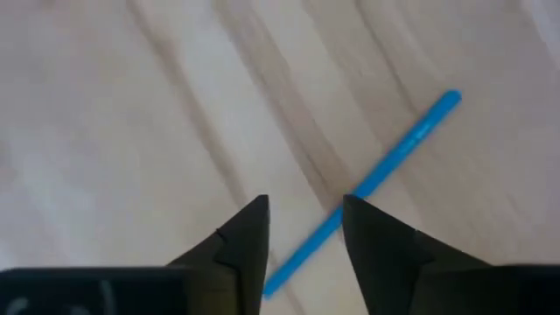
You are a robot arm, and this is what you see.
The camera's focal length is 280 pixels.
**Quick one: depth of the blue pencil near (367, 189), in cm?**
16.3

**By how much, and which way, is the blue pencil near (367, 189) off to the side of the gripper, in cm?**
3.9 to the right

